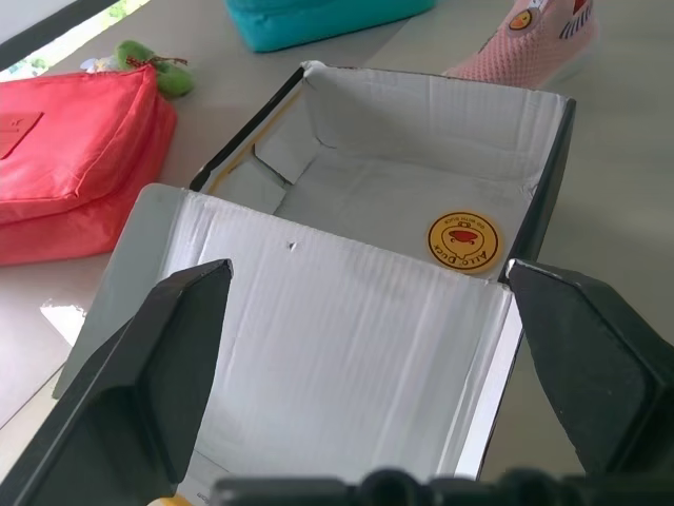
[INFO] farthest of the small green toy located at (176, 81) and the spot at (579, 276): small green toy located at (176, 81)
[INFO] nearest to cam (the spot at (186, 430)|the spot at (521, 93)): spot at (186, 430)
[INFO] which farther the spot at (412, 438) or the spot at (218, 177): spot at (218, 177)
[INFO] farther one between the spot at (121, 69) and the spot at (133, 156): spot at (121, 69)
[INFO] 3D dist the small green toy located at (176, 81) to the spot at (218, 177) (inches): 8.2
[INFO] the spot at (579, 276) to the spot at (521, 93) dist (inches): 7.1
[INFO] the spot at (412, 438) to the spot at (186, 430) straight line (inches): 4.6
